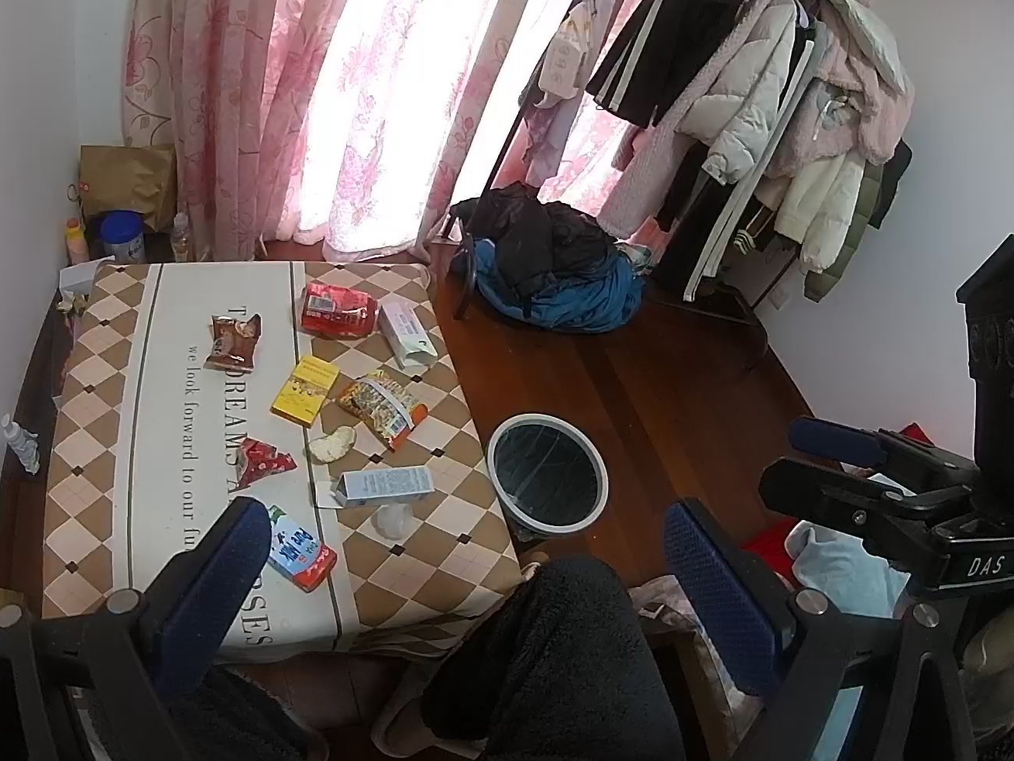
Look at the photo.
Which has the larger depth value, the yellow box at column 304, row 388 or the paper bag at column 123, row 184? Probably the paper bag.
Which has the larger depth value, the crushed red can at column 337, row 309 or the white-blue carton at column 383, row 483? Probably the crushed red can.
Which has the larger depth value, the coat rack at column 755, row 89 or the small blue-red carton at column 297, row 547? Probably the coat rack.
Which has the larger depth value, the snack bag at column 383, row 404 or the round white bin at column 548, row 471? Probably the round white bin.
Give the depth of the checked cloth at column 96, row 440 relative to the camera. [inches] The checked cloth at column 96, row 440 sits about 17.1 in away.
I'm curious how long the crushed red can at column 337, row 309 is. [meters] I'd say 0.103 m.
